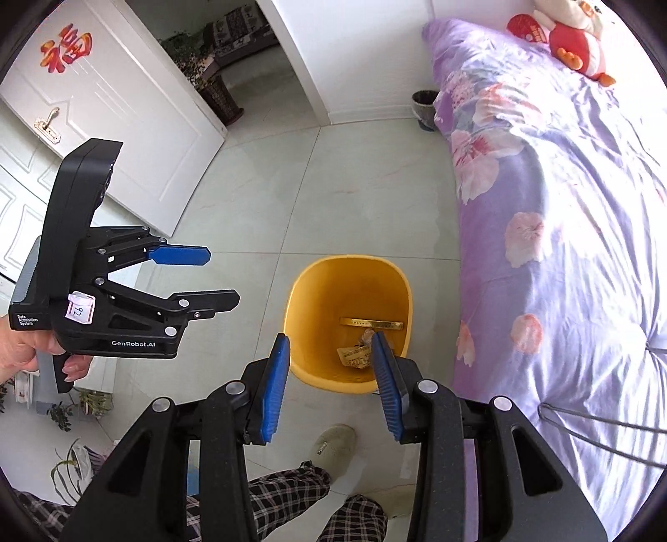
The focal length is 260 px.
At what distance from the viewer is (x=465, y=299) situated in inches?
12.91

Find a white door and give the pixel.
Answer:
[104, 125]

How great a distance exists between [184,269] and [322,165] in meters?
0.832

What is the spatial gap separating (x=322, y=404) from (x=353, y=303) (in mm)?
353

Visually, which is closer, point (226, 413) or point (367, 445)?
point (226, 413)

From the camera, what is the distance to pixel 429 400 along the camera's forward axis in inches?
2.78

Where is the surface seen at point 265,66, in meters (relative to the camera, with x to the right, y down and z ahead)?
(-0.781, -2.393, 2.139)

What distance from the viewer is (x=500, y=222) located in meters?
0.288

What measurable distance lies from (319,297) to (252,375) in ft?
1.417

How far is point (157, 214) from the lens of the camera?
3.783 ft

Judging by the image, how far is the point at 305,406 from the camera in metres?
0.711

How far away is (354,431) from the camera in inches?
25.20

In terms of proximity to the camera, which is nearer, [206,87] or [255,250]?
[255,250]

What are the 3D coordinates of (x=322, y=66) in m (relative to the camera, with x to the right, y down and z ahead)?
(-0.051, -0.936, 0.865)

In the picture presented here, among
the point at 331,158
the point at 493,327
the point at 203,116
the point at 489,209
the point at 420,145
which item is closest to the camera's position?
the point at 493,327

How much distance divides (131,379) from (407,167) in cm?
171.1

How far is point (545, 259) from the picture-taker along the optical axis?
223 mm

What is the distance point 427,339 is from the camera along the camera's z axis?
26.97 inches
